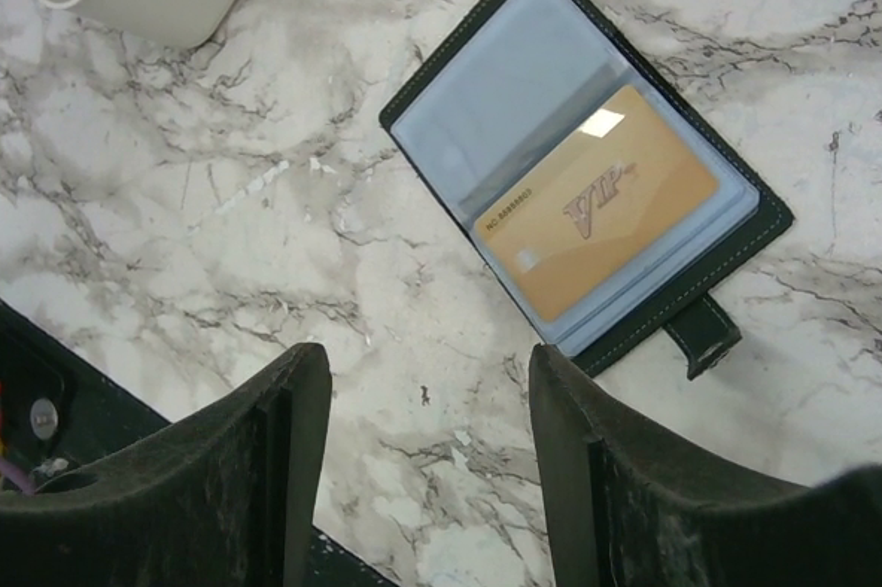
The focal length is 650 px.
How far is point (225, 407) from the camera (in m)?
0.104
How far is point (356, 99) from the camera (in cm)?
32.2
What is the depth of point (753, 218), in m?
0.234
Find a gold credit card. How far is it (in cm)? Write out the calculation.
Location: (619, 182)
Edges: (514, 278), (676, 133)
Size in pixels = sqrt((676 - 514)^2 + (278 - 133)^2) = 217 px
Physical size ≈ 8.4 cm
Depth = focal length * physical size / size in pixels = 650 * 8.4 / 217 = 25.2 cm
